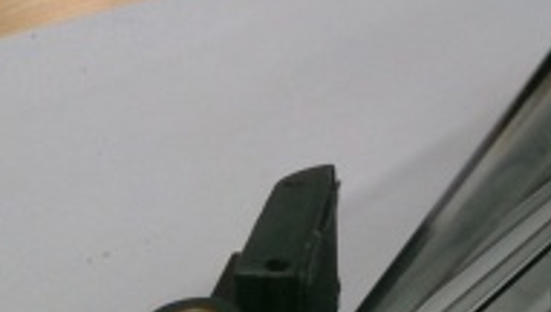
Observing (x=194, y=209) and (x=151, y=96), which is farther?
(x=151, y=96)

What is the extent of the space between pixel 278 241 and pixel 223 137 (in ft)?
0.72

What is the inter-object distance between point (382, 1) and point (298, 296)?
362mm

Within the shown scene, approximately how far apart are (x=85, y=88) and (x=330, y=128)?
4.79 inches

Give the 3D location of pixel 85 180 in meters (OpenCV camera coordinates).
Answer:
(-0.076, 0.010, 0.274)

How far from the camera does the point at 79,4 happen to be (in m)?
0.44

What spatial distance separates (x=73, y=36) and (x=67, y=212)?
0.14 meters

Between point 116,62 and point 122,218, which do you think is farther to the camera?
point 116,62

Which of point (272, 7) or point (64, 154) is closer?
point (64, 154)

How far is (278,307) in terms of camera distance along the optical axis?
0.239 feet

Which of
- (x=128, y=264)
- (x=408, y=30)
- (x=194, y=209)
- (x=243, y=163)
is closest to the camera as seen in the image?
(x=128, y=264)

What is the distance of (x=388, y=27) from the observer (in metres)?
0.38

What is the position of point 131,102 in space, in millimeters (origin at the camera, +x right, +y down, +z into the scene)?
(-67, -25, 318)

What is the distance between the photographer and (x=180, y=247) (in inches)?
9.63

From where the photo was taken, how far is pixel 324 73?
1.117ft

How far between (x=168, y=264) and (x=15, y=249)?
5.5cm

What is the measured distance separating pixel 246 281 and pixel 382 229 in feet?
0.60

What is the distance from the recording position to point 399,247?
24.2 cm

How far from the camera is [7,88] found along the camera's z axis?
32.5 cm

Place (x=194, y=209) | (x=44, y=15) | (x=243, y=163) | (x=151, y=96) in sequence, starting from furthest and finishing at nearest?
(x=44, y=15)
(x=151, y=96)
(x=243, y=163)
(x=194, y=209)

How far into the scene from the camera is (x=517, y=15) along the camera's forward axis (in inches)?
15.65

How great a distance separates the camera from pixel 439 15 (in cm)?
39.5

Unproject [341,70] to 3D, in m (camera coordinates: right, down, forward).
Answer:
(0.037, -0.046, 0.342)
